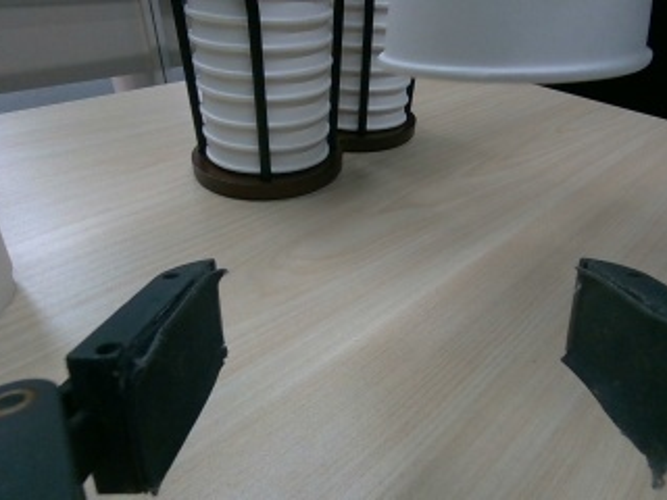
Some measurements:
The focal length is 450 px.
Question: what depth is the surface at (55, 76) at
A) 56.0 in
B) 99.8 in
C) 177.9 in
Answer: A) 56.0 in

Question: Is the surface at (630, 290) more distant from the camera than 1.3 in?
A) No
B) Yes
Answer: B) Yes

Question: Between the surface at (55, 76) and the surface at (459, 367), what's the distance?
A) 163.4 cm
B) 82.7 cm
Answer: A) 163.4 cm

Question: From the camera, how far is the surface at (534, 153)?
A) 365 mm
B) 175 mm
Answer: A) 365 mm

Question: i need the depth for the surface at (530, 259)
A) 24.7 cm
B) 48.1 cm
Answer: A) 24.7 cm

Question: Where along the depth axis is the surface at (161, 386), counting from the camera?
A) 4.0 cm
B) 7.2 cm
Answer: B) 7.2 cm

